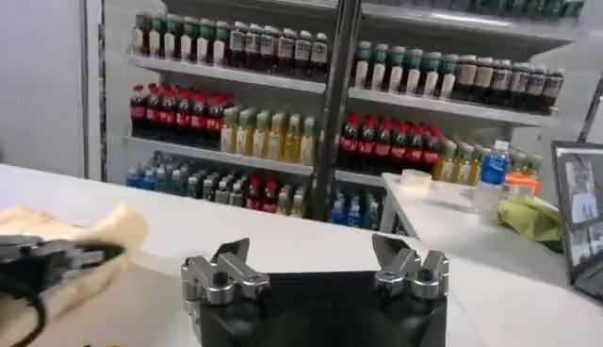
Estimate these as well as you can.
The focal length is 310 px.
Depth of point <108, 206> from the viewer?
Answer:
0.570 meters.
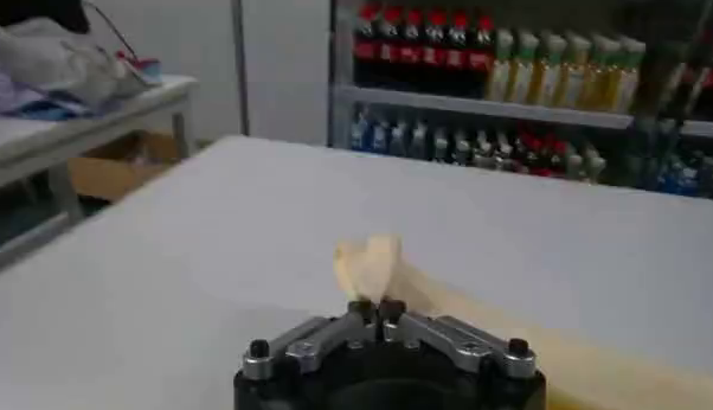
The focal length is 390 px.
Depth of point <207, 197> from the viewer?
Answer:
0.457 meters.
